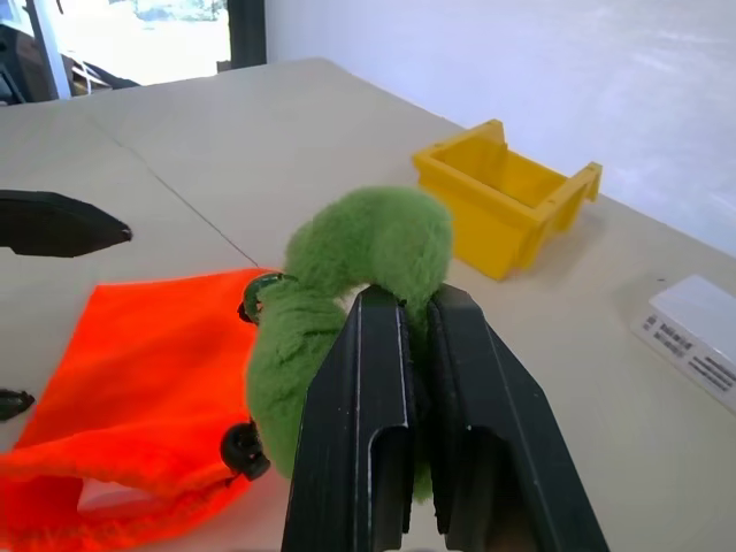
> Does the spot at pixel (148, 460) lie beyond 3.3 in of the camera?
yes
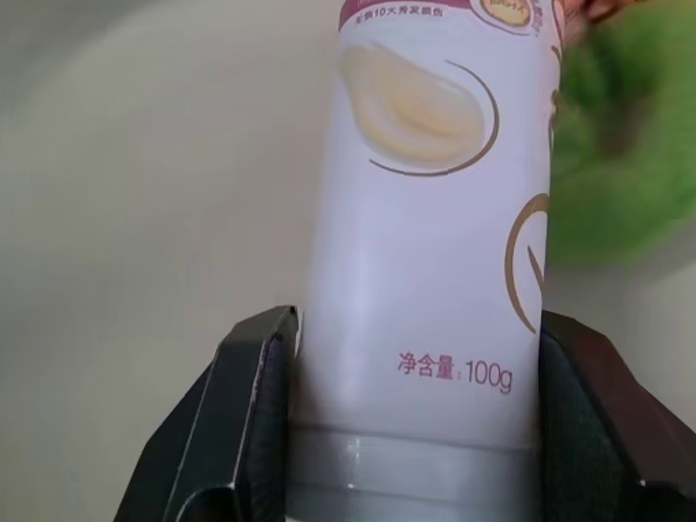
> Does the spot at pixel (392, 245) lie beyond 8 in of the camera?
no
